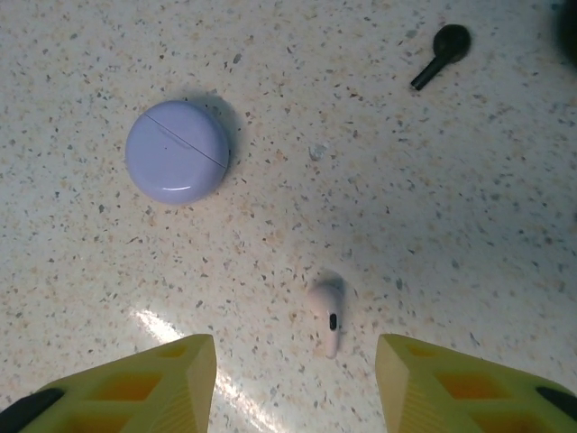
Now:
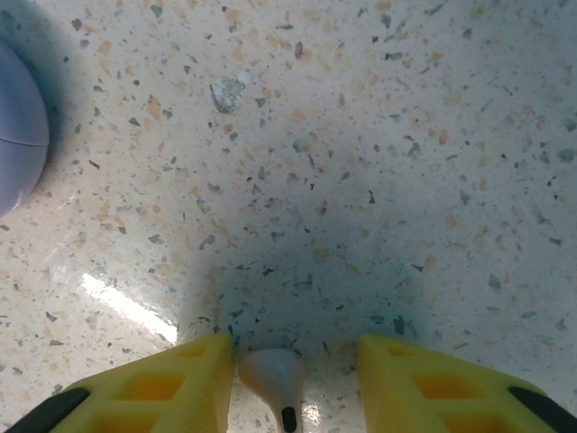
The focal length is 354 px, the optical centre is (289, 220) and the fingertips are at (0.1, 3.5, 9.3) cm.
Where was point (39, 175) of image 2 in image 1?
[219, 182]
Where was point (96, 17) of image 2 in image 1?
[257, 111]
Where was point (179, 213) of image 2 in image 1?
[284, 209]
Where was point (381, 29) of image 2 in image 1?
[397, 127]
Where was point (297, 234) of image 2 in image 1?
[345, 226]
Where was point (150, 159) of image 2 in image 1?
[273, 180]
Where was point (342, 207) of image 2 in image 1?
[371, 213]
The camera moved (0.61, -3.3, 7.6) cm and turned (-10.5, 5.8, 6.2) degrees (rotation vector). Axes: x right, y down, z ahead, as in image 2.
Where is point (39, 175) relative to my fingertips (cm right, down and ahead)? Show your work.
Same point in image 1: (219, 182)
Lens distortion: small
With the camera's turn undone = (219, 182) rotated by (10.5, -5.8, -6.2) degrees = (170, 123)
Shift in x = 170 - 39 = 131 px
Pixels from centre = 170 - 289 = -119 px
Depth = (focal length * move right - pixels from centre * move ahead) / shift = (354 * 0.61 - (-119) * 7.6) / 131 = (215.94 - (-904.4)) / 131 = 1120.34 / 131 = 8.6 cm
Right of the camera = (x - centre x) * depth / focal length = (39 - 289) * 8.6 / 354 = -6.1 cm
Down from the camera = (y - centre y) * depth / focal length = (175 - 220) * 8.6 / 354 = -1.1 cm
Offset = (right, down, depth) - fingertips = (-6.1, -1.1, 8.6) - (0.1, 3.5, 9.3) = (-6.2, -4.6, -0.7) cm
Would the fingertips close on that exact spot? no
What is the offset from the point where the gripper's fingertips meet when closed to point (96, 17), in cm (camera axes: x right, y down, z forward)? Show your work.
Same point in image 1: (257, 111)
Lens distortion: small
With the camera's turn undone = (257, 111) rotated by (10.5, -5.8, -6.2) degrees = (200, 39)
Shift in x = 200 - 96 = 104 px
Pixels from centre = 200 - 289 = -89 px
Depth = (focal length * move right - pixels from centre * move ahead) / shift = (354 * 0.61 - (-89) * 7.6) / 104 = (215.94 - (-676.4)) / 104 = 892.34 / 104 = 8.6 cm
Right of the camera = (x - centre x) * depth / focal length = (96 - 289) * 8.6 / 354 = -4.7 cm
Down from the camera = (y - centre y) * depth / focal length = (17 - 220) * 8.6 / 354 = -4.9 cm
Offset = (right, down, depth) - fingertips = (-4.7, -4.9, 8.6) - (0.1, 3.5, 9.3) = (-4.8, -8.4, -0.7) cm
Would the fingertips close on that exact spot? no
